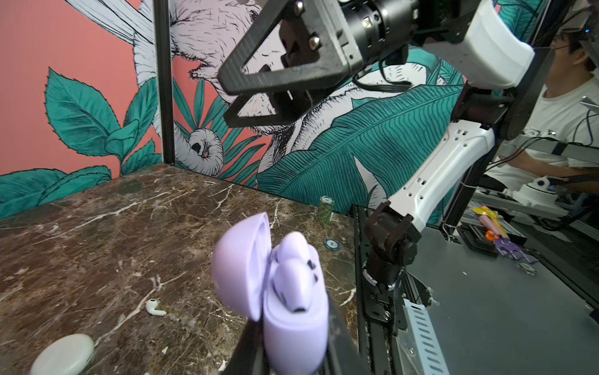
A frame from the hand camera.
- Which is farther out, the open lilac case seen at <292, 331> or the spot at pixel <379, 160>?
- The spot at pixel <379, 160>, it's more distant.
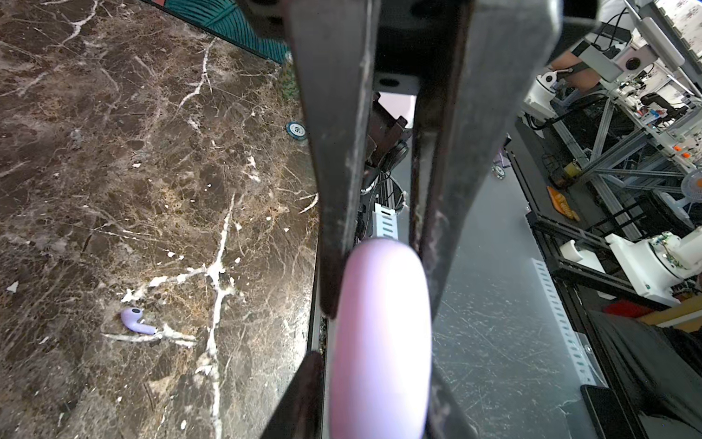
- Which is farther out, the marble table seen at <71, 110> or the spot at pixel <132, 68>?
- The spot at pixel <132, 68>, it's more distant.
